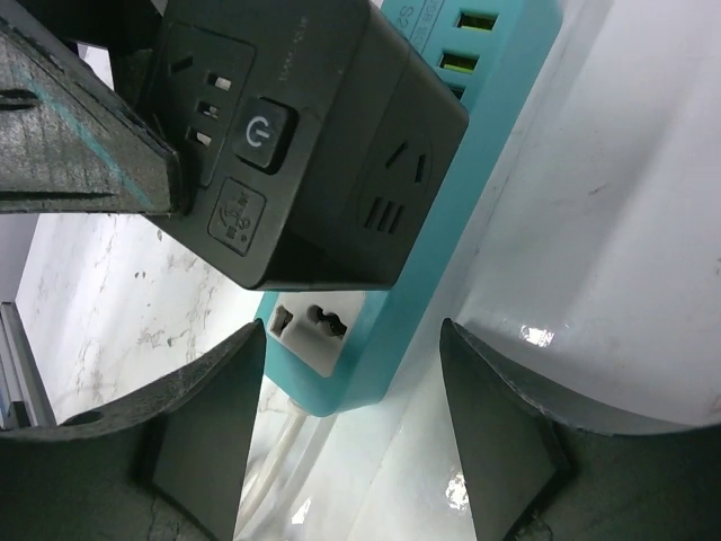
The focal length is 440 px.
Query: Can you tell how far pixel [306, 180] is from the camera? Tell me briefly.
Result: It's roughly 8.5 centimeters from the lens.
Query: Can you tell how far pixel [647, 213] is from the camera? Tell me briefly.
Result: It's roughly 12.0 centimeters from the lens.
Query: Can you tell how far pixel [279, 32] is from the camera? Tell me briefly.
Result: It's roughly 8.4 centimeters from the lens.
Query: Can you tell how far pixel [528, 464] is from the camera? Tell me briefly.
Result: It's roughly 7.5 centimeters from the lens.
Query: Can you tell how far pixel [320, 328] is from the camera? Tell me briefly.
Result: It's roughly 15.0 centimeters from the lens.
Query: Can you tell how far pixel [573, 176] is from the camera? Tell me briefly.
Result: It's roughly 13.4 centimeters from the lens.
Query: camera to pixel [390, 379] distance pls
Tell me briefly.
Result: About 15.9 centimeters.
